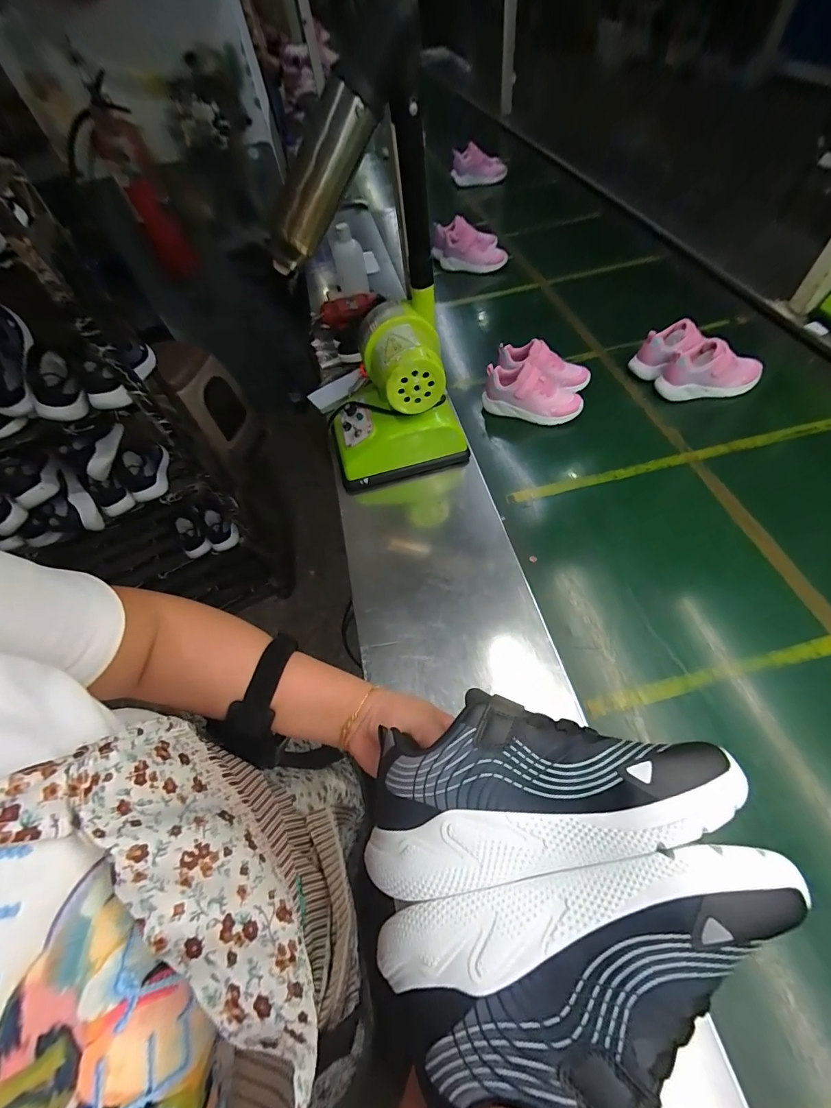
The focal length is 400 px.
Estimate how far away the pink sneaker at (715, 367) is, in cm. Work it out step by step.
Edge pixels: (655, 378), (763, 369)
Physical span across the line of sight ≈ 21.1 cm
Span in pixels = sqrt((763 - 655)^2 + (378 - 369)^2) = 108 px
Distance from the camera = focal length * physical span / span in pixels = 400 * 21.1 / 108 = 78.1 cm
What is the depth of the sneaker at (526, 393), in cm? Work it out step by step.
Edge pixels: (485, 383), (583, 404)
Physical span across the line of sight ≈ 20.2 cm
Span in pixels = sqrt((583 - 485)^2 + (404 - 383)^2) = 100 px
Distance from the camera = focal length * physical span / span in pixels = 400 * 20.2 / 100 = 80.8 cm
